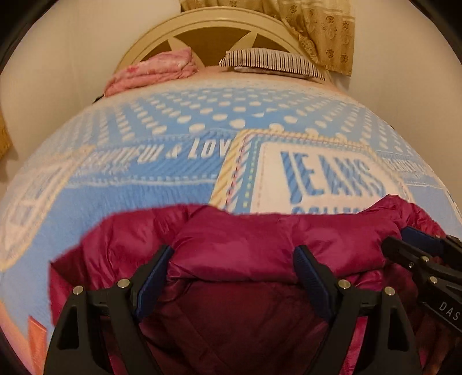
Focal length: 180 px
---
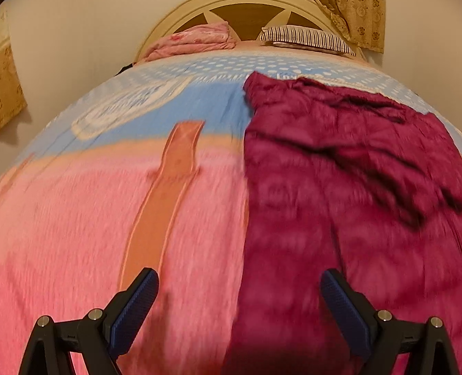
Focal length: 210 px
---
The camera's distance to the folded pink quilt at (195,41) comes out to 1069 millimetres.
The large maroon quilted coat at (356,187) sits 161 millimetres from the camera.
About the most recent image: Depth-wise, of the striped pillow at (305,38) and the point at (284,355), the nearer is the point at (284,355).
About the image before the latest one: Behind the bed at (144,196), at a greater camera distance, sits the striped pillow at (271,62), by 615 millimetres.
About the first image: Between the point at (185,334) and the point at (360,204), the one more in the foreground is the point at (185,334).
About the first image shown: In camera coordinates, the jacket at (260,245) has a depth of 105 millimetres.
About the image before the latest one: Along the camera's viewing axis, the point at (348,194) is 193 millimetres out.
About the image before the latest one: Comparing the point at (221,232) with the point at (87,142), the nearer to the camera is the point at (221,232).
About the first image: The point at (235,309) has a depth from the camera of 87 millimetres.
